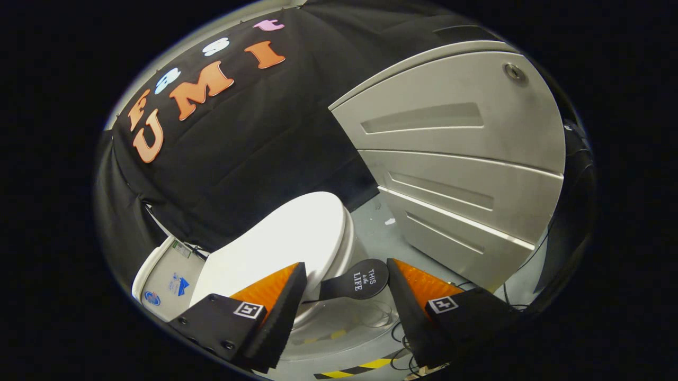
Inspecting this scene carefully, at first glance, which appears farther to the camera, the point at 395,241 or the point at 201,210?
the point at 201,210

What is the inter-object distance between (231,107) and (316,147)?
1.873ft

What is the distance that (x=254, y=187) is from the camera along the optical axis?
98.7cm

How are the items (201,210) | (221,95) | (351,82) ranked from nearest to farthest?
1. (221,95)
2. (351,82)
3. (201,210)

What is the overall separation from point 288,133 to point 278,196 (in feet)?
1.560

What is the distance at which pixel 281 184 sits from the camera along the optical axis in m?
1.043

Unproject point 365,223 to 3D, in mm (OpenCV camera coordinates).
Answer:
(106, 149, 856)

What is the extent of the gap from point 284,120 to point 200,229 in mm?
1122

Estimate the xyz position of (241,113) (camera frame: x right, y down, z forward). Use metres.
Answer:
(-0.537, -0.504, 0.689)

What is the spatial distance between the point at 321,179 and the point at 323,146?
0.256 metres

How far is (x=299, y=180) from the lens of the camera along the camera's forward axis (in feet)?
3.505

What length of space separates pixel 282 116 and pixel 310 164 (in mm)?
376

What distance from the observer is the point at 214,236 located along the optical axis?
108.6cm

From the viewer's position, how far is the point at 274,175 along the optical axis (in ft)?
3.254

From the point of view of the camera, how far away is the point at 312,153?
986 mm

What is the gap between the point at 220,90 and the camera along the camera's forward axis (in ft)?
1.791

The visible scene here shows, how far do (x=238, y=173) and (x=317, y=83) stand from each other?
2.423ft

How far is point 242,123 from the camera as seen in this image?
72.5cm

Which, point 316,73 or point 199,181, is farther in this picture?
point 199,181

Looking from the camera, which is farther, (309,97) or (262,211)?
(262,211)

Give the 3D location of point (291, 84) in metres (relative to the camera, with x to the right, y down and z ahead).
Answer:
(-0.274, -0.669, 0.686)

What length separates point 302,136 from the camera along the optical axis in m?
0.898

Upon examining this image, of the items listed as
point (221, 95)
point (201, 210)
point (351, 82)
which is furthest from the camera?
point (201, 210)
